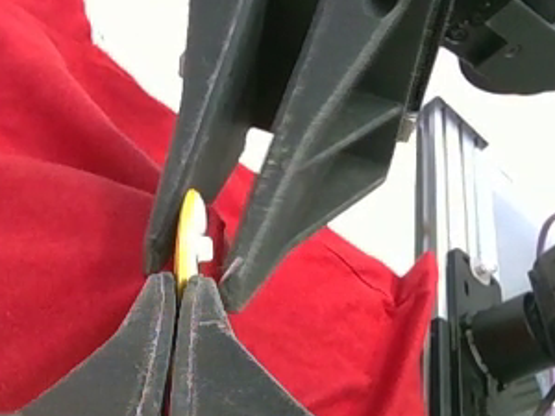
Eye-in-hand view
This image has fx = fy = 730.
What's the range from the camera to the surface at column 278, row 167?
Approx. 17.1 cm.
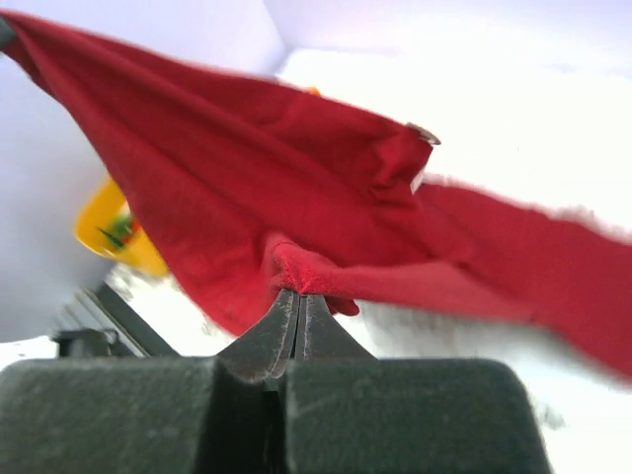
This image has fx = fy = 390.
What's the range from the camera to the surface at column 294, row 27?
Approx. 91.4 cm.
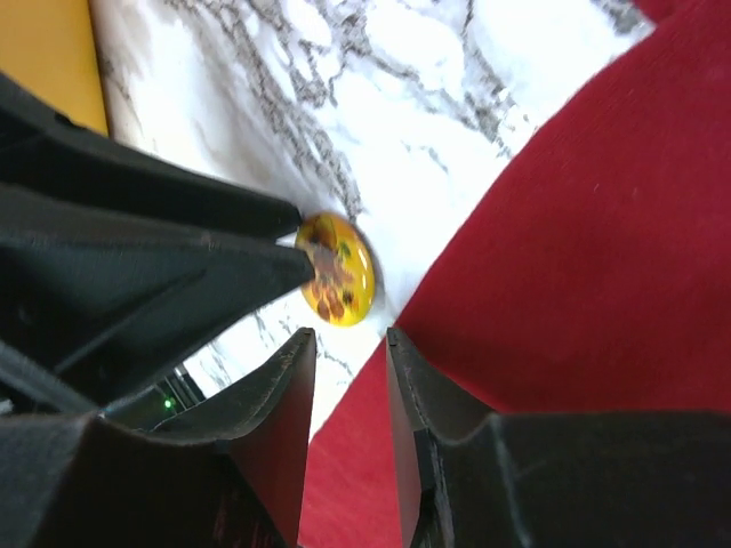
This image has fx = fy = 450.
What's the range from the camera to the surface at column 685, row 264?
Approx. 8.3 cm.
